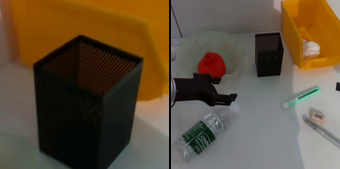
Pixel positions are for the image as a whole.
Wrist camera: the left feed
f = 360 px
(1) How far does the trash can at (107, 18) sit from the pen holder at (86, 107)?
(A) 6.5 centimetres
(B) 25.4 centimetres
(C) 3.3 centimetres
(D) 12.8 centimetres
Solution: D
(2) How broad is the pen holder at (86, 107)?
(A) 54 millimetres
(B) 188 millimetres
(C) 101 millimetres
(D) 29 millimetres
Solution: C
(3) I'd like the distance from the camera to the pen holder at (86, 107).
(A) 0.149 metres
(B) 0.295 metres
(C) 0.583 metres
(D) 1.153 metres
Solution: B
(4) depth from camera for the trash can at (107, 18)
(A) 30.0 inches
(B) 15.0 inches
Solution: B
